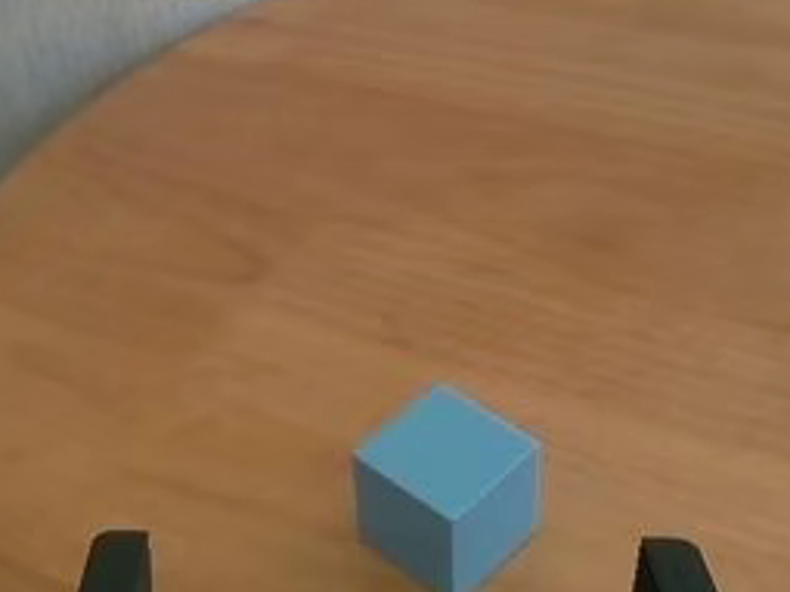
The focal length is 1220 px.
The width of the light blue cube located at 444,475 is 4 cm.
